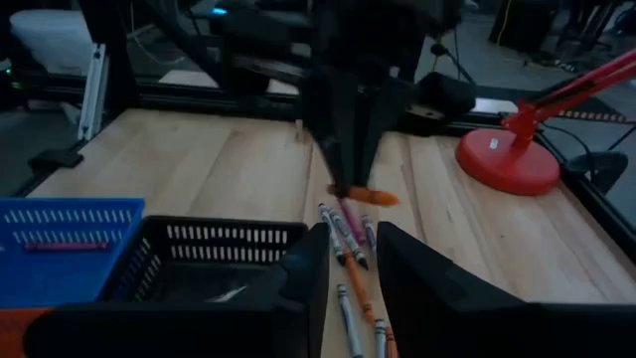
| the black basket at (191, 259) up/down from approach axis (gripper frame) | 13.1 cm down |
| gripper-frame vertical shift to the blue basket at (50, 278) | 13.6 cm down |
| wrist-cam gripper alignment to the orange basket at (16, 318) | 22.2 cm left and 11.2 cm down |
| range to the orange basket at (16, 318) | 22.2 cm |
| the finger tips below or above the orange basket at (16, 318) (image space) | above |
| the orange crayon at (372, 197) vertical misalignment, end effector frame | 2.2 cm down |
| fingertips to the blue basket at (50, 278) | 33.5 cm |
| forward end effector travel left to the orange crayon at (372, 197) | 8.3 cm |
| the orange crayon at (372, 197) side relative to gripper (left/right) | right |
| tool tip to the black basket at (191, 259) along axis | 17.8 cm |
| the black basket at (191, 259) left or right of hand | left |
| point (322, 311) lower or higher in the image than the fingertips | lower |
